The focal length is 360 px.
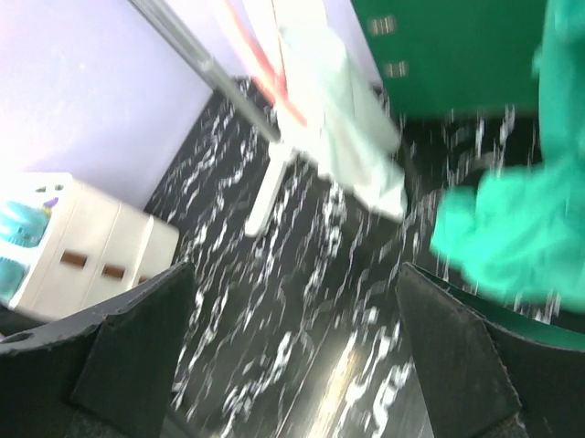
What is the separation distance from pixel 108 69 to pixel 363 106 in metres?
0.603

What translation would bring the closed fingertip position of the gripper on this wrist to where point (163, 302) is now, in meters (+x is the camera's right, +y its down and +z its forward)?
(-0.042, 0.007, -0.033)

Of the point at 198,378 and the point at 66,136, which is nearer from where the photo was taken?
the point at 198,378

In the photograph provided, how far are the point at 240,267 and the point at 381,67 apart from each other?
42.2 centimetres

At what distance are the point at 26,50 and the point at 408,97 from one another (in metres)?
0.696

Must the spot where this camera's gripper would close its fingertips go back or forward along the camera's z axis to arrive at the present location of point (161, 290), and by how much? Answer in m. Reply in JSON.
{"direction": "back", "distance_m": 0.035}

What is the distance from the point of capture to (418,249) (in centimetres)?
53.4

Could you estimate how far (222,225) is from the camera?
0.744 m

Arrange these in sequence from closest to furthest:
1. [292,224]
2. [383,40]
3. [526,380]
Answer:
[526,380], [383,40], [292,224]

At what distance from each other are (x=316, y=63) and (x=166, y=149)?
0.680 m

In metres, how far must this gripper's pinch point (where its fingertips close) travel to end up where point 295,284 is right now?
0.467

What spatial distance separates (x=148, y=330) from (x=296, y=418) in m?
0.486

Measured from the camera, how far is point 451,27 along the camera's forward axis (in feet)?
1.470

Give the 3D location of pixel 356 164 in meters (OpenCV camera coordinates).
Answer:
(0.078, -0.075, 0.462)

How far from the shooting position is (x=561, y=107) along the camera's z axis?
38.0cm

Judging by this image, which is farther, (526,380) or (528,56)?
(528,56)

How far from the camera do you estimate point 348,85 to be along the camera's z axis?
0.408 m

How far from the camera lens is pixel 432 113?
0.610m

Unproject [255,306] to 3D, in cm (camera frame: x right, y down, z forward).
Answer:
(-7.1, 14.6, 62.9)

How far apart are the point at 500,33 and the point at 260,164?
18.82 inches

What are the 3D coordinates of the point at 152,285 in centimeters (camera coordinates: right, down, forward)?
(-4.6, 2.0, 11.3)

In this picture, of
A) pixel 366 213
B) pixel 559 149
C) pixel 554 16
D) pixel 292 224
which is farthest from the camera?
pixel 292 224

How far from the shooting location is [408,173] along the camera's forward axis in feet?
1.946

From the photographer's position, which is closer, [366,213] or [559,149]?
[559,149]

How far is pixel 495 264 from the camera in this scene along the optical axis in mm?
447

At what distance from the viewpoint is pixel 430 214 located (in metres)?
0.547

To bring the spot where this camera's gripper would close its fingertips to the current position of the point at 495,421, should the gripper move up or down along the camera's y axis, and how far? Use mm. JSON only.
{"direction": "down", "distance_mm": 22}
